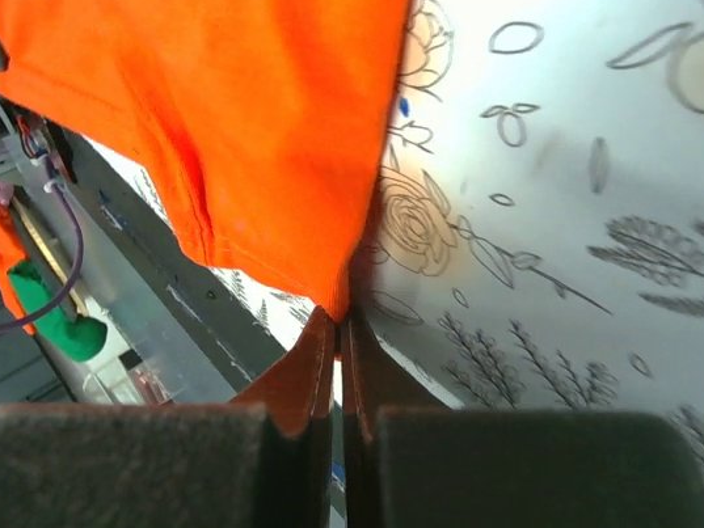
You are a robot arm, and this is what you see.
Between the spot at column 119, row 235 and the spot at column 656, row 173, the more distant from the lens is the spot at column 119, row 235.
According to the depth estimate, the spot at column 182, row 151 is 15.2 centimeters from the camera.
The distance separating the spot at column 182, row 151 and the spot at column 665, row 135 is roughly 12.7 centimeters.
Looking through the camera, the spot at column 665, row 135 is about 6.5 centimeters away.
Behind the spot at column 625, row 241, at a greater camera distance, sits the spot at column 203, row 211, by 8.7 centimeters.
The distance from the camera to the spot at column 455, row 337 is 12.3 centimeters.
